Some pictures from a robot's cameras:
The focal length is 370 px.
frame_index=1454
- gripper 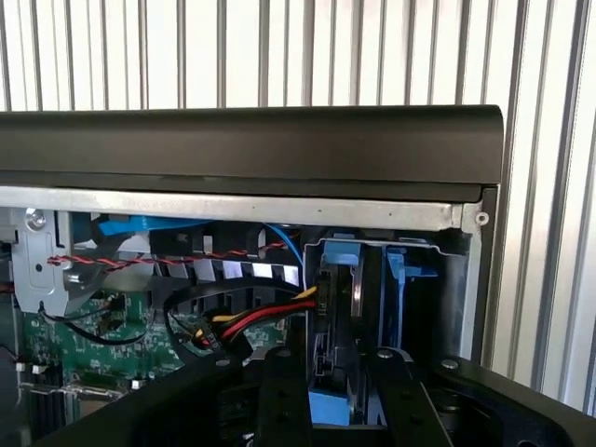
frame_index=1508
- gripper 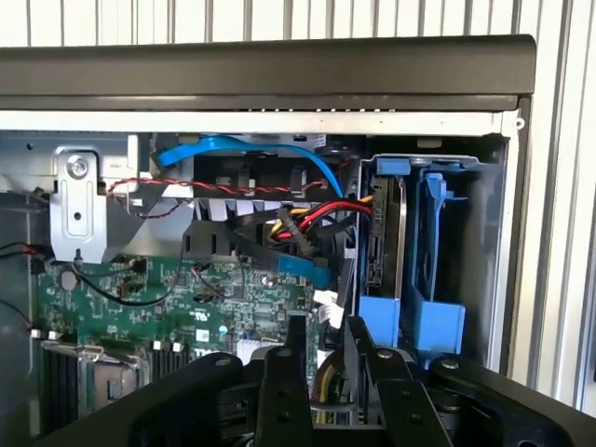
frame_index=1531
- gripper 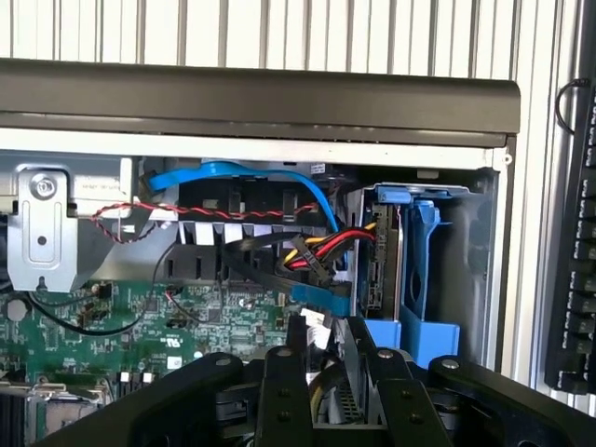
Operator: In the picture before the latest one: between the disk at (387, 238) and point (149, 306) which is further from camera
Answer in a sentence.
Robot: Looking at the disk at (387, 238) and point (149, 306), the one further back is point (149, 306).
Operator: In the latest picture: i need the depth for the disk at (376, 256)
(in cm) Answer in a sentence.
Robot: The distance between the lens and the disk at (376, 256) is 19.6 cm.
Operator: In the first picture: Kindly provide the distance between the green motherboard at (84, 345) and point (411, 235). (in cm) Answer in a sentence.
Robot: As the crow flies, the green motherboard at (84, 345) to point (411, 235) is 36.8 cm.
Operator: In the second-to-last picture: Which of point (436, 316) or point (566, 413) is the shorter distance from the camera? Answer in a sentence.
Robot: Between point (436, 316) and point (566, 413), the lens is nearest to point (566, 413).
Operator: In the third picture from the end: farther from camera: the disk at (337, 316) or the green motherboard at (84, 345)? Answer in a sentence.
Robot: Ranking the disk at (337, 316) and the green motherboard at (84, 345) by depth, the farther comes out as the green motherboard.
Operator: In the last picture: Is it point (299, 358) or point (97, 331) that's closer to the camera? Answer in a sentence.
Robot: From the camera's viewpoint, the closer of point (299, 358) and point (97, 331) is point (299, 358).
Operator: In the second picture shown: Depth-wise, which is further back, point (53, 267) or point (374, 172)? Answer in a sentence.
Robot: Looking at point (53, 267) and point (374, 172), the one further back is point (53, 267).
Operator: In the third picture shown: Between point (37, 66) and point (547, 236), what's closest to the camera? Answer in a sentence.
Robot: Between point (37, 66) and point (547, 236), the one that comes first in depth is point (37, 66).
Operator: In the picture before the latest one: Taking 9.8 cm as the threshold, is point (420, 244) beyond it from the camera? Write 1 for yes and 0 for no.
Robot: 1
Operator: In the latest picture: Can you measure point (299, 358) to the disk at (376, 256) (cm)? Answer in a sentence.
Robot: The real-world distance between point (299, 358) and the disk at (376, 256) is approximately 10.3 cm.
